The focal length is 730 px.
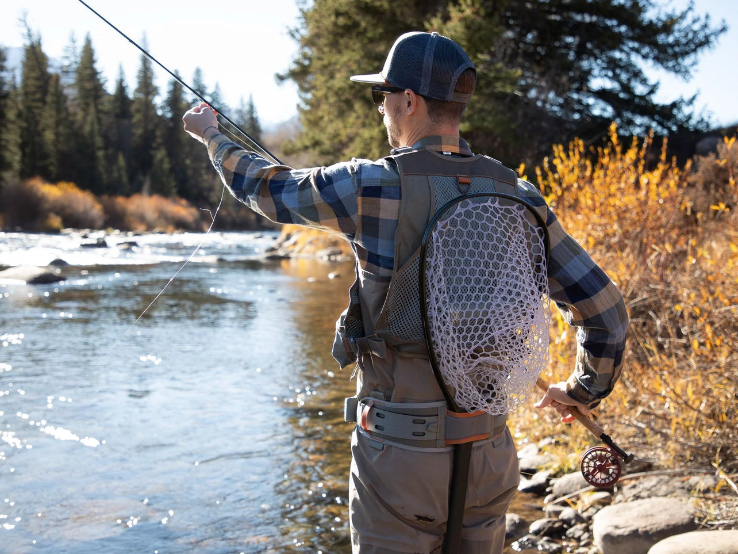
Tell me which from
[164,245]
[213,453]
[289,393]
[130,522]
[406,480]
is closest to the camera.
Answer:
[406,480]

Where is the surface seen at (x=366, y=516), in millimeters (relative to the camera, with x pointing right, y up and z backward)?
(-7, -614, -1880)

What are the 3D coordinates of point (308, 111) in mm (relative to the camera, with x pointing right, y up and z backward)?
(-2378, 6556, -28978)

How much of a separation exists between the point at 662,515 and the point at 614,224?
116 inches

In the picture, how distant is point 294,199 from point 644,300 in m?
4.45

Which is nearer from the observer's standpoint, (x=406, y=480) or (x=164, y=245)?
(x=406, y=480)

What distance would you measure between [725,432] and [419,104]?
9.83 feet

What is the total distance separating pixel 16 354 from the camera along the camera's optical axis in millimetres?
8678

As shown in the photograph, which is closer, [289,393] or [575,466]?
[575,466]

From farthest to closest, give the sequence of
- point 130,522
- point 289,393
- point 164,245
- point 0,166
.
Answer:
point 0,166, point 164,245, point 289,393, point 130,522

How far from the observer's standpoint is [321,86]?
18.9 meters

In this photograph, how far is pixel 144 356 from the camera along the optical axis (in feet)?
30.1

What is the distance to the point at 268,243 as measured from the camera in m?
32.2

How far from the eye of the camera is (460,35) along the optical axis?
45.3 feet

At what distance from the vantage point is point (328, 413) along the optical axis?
6911mm

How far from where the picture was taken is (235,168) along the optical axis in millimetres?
1924

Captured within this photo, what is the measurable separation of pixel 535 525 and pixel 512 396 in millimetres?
2846

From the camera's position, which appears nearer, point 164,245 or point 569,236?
point 569,236

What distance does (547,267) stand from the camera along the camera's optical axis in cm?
201

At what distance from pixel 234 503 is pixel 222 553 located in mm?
705

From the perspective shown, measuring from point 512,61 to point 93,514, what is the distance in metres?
16.0

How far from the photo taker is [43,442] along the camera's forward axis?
6.00 meters

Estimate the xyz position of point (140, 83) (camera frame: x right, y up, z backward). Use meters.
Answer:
(-17.72, 14.98, -56.61)
